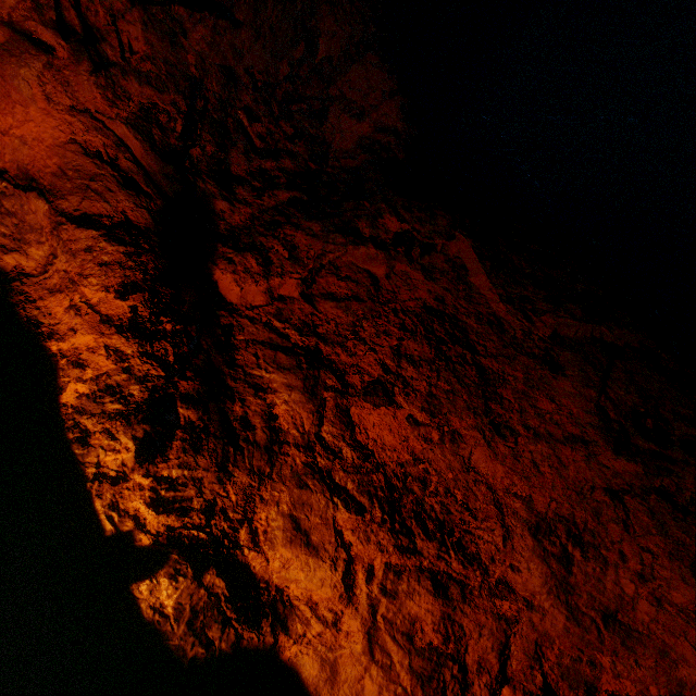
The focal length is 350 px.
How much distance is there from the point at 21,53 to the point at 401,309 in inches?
91.3

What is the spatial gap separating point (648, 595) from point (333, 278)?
231cm

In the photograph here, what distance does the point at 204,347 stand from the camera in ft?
6.76

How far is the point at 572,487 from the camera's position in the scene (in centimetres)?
186

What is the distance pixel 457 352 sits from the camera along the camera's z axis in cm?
217

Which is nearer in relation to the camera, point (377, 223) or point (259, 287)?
point (259, 287)

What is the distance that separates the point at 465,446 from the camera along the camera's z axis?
202cm

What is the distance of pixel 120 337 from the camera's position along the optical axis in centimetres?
189

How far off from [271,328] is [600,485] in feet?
6.70

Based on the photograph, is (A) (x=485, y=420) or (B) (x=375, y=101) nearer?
(A) (x=485, y=420)

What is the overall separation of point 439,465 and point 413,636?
82cm

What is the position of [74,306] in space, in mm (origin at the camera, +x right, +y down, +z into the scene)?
(-1516, -232, 1929)

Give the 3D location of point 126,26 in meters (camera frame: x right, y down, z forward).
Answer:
(-1.19, -1.73, 1.87)

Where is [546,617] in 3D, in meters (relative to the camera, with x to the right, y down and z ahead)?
(0.96, 1.31, 1.69)

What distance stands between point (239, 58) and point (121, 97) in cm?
83

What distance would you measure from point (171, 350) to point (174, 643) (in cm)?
138

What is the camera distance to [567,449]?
75.9 inches

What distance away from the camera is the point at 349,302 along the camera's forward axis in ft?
7.45

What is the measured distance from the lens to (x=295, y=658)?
176 centimetres

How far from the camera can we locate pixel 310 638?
178 cm

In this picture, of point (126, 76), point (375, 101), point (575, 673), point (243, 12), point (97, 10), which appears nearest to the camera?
point (575, 673)

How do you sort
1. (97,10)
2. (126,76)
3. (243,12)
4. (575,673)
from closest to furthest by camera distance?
1. (575,673)
2. (97,10)
3. (126,76)
4. (243,12)

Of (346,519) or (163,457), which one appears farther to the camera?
(346,519)
